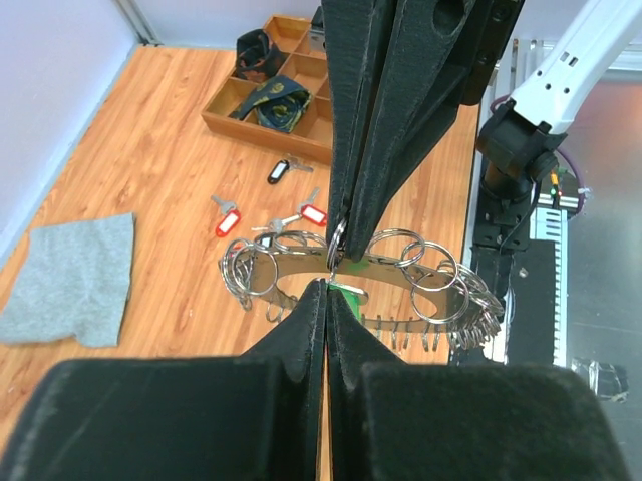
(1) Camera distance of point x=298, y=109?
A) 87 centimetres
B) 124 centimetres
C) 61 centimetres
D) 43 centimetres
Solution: C) 61 centimetres
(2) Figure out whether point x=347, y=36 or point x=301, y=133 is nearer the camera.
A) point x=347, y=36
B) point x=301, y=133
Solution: A) point x=347, y=36
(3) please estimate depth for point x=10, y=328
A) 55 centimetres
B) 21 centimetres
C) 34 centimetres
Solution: A) 55 centimetres
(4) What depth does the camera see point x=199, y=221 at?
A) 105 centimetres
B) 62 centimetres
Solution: B) 62 centimetres
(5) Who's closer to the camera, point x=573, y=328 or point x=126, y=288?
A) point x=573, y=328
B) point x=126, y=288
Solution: A) point x=573, y=328
